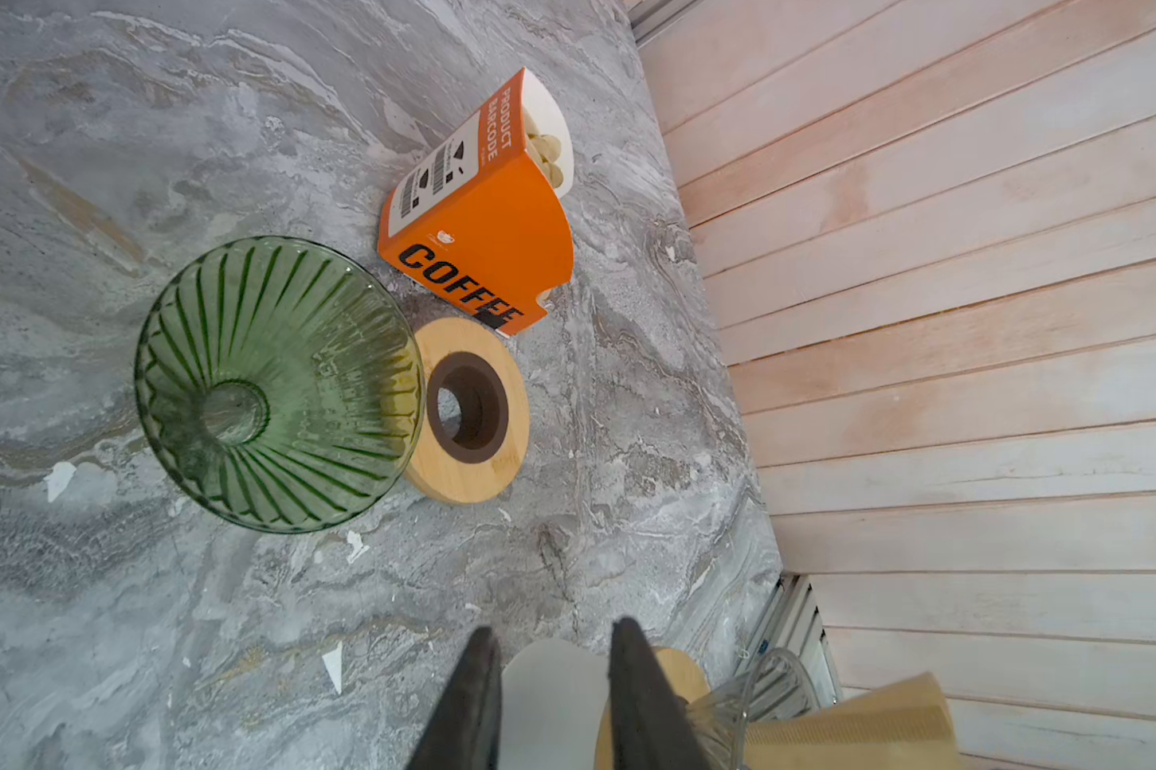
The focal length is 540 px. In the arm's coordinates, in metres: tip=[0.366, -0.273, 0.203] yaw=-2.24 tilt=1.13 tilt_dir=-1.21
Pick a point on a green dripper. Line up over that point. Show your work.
Green dripper: at (277, 383)
Going straight down, the gripper lands at: (194, 628)
Error right in the image ~ 0.010 m
Error up in the image ~ 0.097 m
Image right, in the arm's axes = (cos(yaw), sin(yaw)) = (cos(-2.24), sin(-2.24)) = (-0.620, -0.784)
Image up, in the arm's axes = (-sin(yaw), cos(yaw)) = (0.784, -0.620)
Move = error right * image right + error up * image up = 0.010 * (-0.620, -0.784) + 0.097 * (0.784, -0.620) = (0.070, -0.068) m
Target = tip + move = (0.366, -0.273) + (0.070, -0.068) = (0.436, -0.341) m
Length of the move = sqrt(0.070**2 + (-0.068)**2) = 0.098 m
Lined up already (within 0.02 m)? 0.098 >= 0.02, so no
